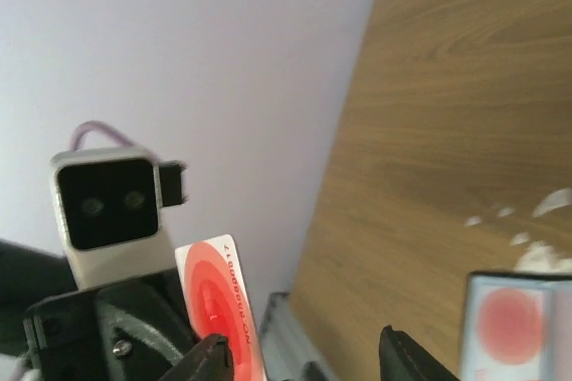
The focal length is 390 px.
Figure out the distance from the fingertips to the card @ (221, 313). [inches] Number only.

1.4

